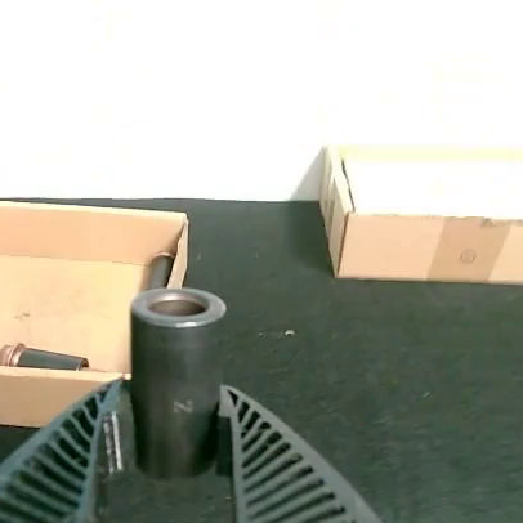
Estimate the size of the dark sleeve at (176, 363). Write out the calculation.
Real size ≈ 4.0 cm
Endpoints: (175, 476), (178, 290)
Size in the image = √((178 - 175)² + (476 - 290)²) = 186 px
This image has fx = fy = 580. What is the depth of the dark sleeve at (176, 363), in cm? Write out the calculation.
Distance from the camera = focal length × real size / size in the image = 580 × 4.0 / 186 = 12.5 cm
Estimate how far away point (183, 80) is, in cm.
43.3
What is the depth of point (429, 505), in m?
0.27
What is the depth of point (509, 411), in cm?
31.5
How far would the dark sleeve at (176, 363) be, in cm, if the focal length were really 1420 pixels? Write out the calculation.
Distance from the camera = focal length × real size / size in the image = 1420 × 4.0 / 186 = 30.5 cm
